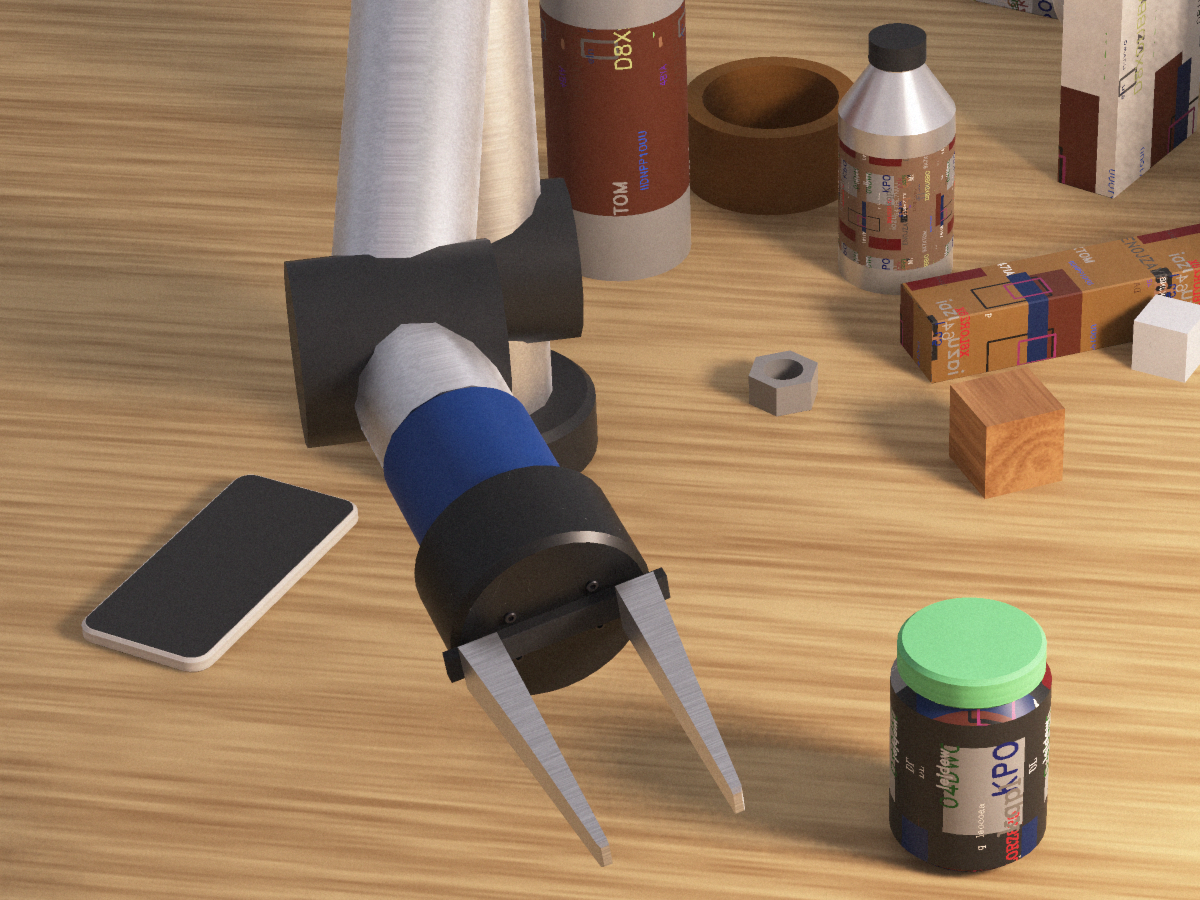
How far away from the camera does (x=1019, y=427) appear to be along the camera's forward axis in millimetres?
1765

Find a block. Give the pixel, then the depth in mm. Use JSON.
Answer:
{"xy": [1167, 338], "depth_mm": 1854}

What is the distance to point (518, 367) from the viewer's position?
69.94 inches

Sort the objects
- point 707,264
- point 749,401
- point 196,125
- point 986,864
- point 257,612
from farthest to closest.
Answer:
point 196,125, point 707,264, point 749,401, point 257,612, point 986,864

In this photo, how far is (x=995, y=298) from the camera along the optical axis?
6.127 ft

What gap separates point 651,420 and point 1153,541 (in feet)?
0.873

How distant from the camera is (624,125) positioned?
1917 mm

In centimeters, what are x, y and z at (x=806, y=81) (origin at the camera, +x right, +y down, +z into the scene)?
(11.6, -20.8, 206.7)

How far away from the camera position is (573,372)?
1.826 m

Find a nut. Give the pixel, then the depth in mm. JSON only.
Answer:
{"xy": [783, 383], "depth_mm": 1844}

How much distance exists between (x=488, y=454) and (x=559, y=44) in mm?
518

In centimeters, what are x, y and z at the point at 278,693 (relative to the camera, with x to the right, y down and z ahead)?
(-14.6, 11.1, 167.0)

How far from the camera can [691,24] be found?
7.290 ft

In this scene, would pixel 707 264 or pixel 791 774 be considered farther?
pixel 707 264

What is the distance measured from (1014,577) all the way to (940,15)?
591 mm

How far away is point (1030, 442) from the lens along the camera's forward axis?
1.773 meters

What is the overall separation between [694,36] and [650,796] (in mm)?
731

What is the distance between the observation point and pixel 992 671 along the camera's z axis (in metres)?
1.494

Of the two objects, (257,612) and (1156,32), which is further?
(1156,32)
